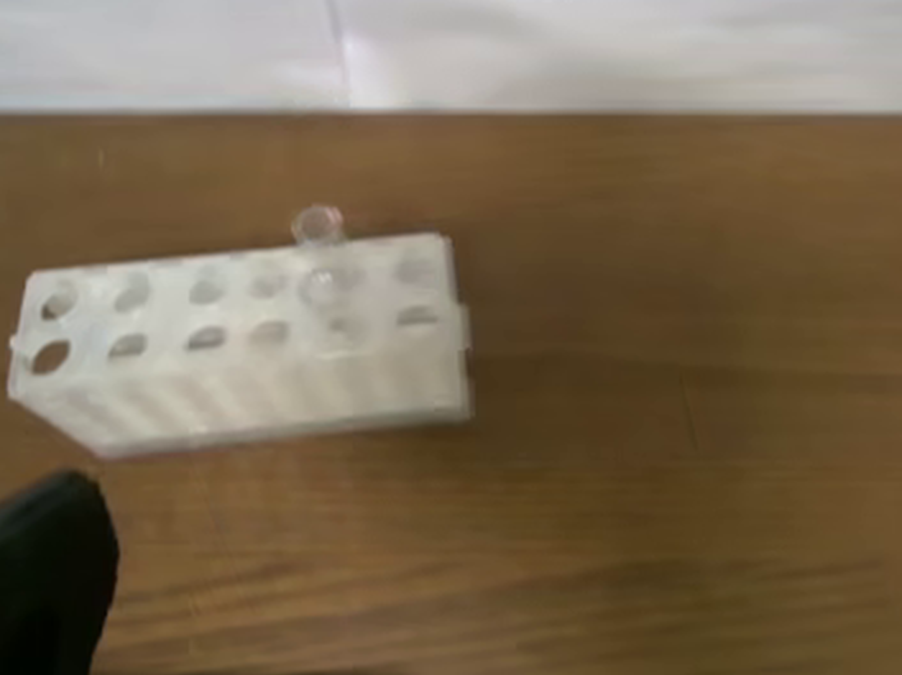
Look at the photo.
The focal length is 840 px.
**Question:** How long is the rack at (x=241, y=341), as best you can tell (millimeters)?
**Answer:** Estimated 184 mm.

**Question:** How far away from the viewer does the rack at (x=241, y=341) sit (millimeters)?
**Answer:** The depth is 338 mm.

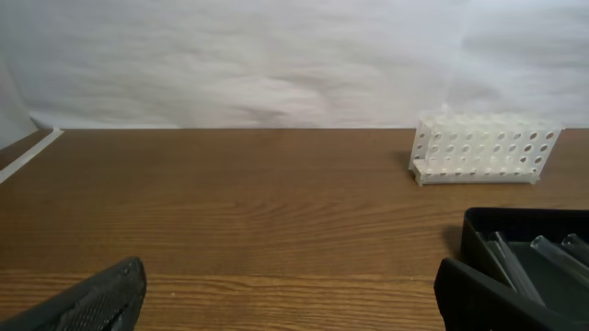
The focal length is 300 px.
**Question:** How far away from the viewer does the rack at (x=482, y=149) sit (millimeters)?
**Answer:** The depth is 428 mm.

